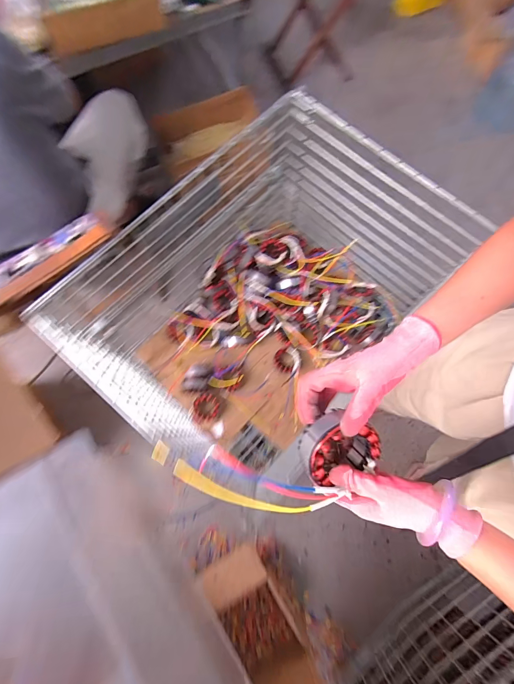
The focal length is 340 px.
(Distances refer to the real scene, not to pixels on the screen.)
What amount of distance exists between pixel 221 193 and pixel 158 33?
1.627 ft

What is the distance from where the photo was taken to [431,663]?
77.2 centimetres

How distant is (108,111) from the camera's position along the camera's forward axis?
0.948 meters

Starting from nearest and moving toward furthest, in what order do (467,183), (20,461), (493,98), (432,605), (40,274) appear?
(40,274)
(20,461)
(432,605)
(493,98)
(467,183)

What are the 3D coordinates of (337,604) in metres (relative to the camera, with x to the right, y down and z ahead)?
(0.264, 0.867, 1.110)

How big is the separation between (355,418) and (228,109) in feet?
4.156

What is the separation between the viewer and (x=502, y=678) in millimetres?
689

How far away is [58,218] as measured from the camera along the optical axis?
747 mm

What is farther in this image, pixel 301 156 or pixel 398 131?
pixel 398 131

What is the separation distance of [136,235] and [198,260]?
0.302 m

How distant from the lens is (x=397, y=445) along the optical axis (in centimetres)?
116.6

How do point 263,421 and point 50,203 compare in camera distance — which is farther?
point 263,421

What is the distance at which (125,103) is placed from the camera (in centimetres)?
98.6

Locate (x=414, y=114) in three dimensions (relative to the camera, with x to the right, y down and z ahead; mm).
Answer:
(716, -1034, 1524)

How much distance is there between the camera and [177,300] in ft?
3.582

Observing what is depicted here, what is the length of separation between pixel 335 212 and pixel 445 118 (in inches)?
38.84

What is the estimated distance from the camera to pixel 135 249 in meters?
0.781

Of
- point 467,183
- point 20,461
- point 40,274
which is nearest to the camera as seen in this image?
point 40,274

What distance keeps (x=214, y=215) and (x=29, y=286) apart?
49.2 cm

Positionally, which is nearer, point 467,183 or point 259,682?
point 259,682

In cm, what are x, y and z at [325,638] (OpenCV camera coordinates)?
(21.0, 91.8, 103.8)

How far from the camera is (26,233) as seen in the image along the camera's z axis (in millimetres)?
728

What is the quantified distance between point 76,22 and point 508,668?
1.777 metres
